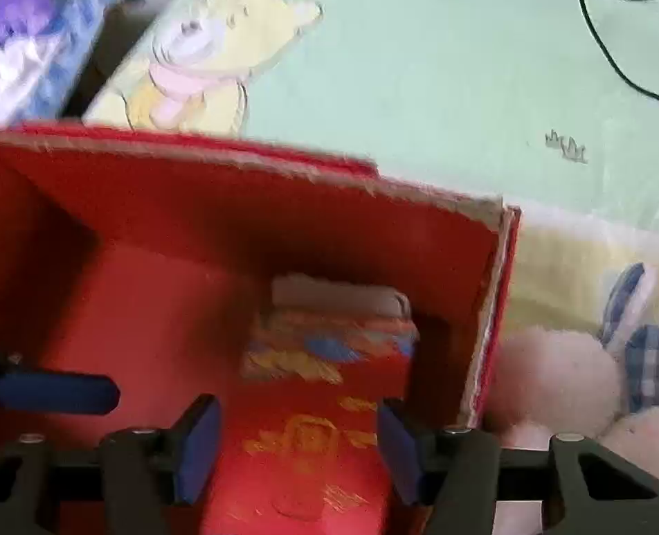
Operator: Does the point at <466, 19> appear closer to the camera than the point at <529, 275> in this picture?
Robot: No
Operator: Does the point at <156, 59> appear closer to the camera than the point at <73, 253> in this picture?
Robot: No
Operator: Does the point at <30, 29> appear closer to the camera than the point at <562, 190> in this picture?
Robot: No
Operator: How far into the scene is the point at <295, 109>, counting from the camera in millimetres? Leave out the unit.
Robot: 346
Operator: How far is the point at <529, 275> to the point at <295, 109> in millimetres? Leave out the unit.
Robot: 192
